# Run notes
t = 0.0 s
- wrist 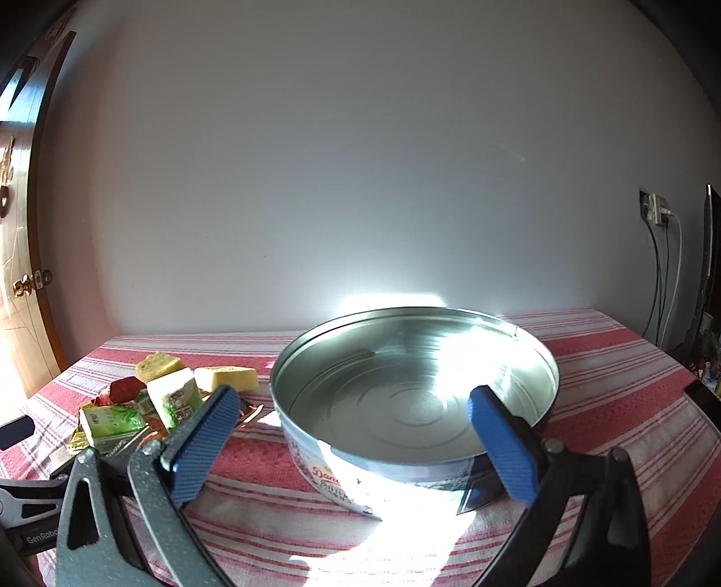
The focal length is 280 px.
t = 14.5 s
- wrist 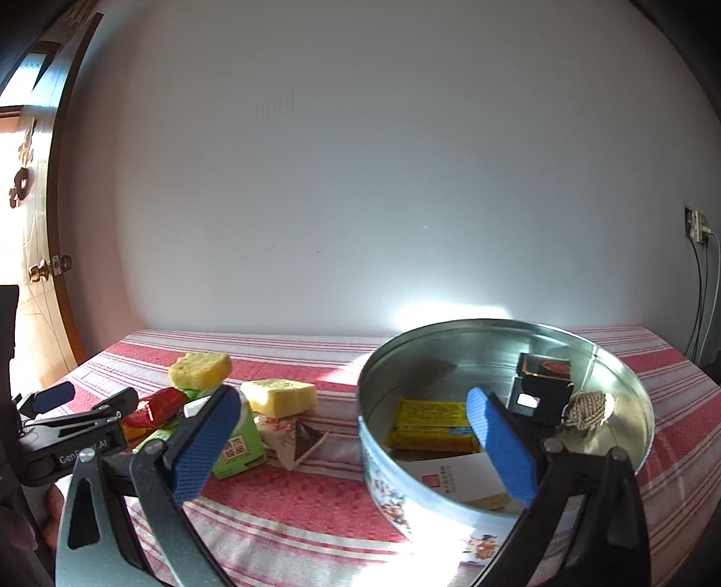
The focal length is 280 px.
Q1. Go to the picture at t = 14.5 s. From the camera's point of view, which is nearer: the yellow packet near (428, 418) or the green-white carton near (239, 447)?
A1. green-white carton

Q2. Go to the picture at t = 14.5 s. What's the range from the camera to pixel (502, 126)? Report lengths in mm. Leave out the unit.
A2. 304

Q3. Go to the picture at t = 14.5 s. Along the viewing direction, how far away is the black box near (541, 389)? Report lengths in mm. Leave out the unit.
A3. 192

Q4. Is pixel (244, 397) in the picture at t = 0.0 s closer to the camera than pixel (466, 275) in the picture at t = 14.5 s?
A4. Yes.

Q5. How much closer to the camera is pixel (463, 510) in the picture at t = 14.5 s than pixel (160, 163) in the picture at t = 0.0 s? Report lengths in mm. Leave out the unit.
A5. 313

